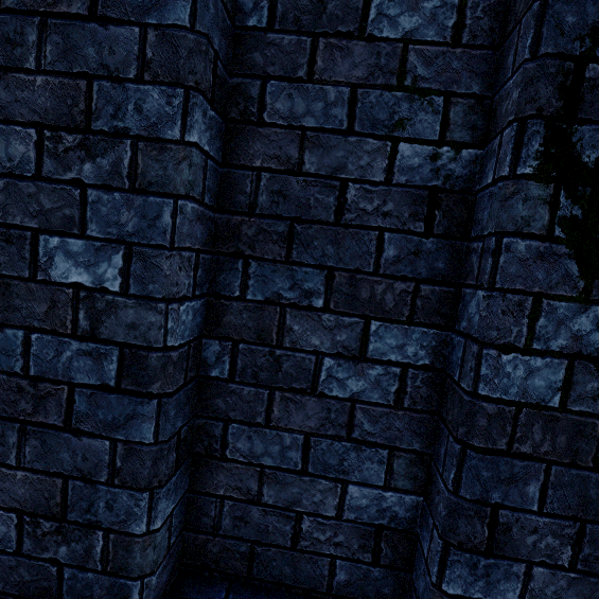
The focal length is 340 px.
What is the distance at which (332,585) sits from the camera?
5.17ft

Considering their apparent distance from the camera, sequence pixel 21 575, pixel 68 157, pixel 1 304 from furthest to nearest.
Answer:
pixel 21 575, pixel 1 304, pixel 68 157

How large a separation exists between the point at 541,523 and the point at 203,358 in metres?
1.44

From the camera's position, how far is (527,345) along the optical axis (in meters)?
1.11

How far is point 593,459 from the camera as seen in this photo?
111cm

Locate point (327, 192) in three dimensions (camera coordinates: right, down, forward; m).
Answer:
(0.12, -0.45, 1.43)

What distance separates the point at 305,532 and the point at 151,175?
5.42ft

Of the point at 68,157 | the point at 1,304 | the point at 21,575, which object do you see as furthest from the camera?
the point at 21,575

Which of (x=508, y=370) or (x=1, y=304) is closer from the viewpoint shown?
(x=508, y=370)

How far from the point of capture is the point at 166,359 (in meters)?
1.30

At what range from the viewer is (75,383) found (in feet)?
4.35

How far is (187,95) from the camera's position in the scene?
1.20m

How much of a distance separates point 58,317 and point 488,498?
1.69 meters

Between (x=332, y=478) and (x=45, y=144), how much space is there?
1.76 m

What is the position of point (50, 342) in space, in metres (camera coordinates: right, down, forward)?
(-0.94, 0.16, 1.32)

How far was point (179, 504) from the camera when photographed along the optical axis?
1.55m

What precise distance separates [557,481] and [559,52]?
140 cm

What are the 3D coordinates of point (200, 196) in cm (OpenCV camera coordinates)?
(-38, -40, 133)

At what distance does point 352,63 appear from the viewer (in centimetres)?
137

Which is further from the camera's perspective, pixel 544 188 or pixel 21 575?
pixel 21 575

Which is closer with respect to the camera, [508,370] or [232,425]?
[508,370]

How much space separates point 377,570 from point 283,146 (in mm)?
1938

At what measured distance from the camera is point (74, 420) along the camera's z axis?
1339 millimetres
